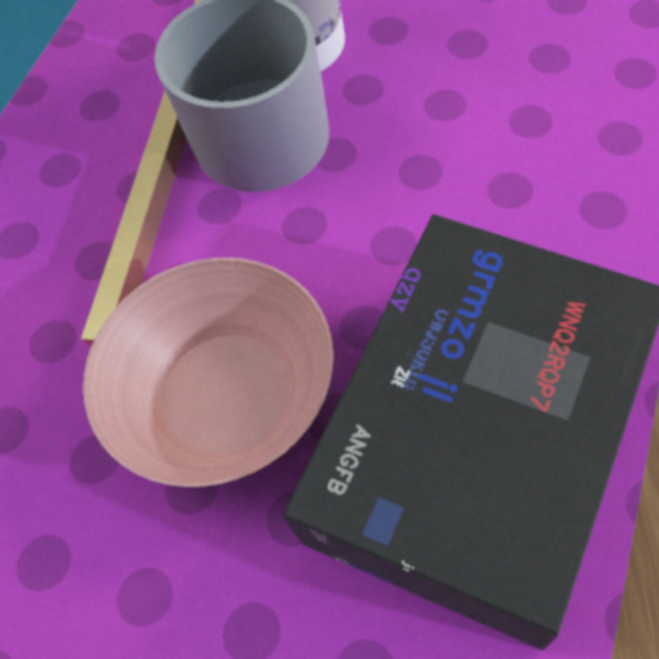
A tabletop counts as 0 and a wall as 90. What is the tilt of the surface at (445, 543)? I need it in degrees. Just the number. 0
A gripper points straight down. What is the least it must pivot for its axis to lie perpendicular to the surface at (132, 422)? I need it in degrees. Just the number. 51
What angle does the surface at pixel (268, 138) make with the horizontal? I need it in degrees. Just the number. 89
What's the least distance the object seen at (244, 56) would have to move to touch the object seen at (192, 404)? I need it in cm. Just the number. 5
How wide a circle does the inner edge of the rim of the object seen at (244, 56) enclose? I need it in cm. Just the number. 6
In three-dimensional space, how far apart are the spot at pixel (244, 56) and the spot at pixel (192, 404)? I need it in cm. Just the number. 16
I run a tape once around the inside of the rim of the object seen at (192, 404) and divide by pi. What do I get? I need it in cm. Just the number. 8
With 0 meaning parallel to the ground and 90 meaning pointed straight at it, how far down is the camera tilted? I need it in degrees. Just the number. 61
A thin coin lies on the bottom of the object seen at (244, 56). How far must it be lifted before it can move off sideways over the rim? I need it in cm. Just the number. 4
